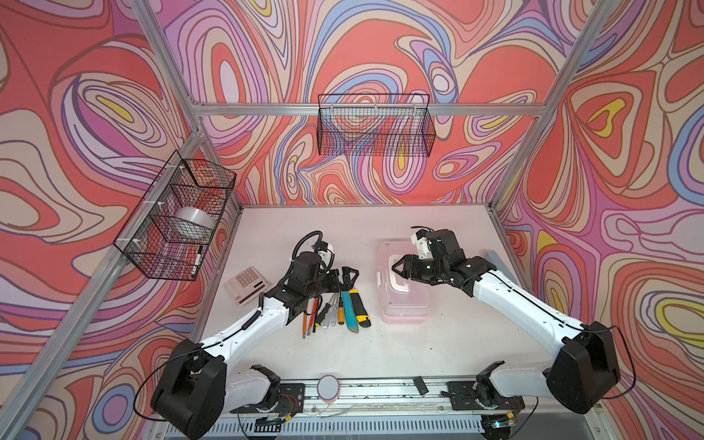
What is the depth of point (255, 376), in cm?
61.1
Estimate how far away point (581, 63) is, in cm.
80.5
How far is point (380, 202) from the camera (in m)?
1.27
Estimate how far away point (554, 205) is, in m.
0.90
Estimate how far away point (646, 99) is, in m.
0.61
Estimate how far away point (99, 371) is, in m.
0.59
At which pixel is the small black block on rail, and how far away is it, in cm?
(422, 389), 76.1 cm
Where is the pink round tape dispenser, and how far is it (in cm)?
(329, 389), 71.5 cm
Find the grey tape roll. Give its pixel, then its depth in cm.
(192, 215), 75.5 cm
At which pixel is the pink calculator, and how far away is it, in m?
(246, 285), 0.952 m
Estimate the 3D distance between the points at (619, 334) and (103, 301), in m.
0.96
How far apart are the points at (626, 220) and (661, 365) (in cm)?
32.6
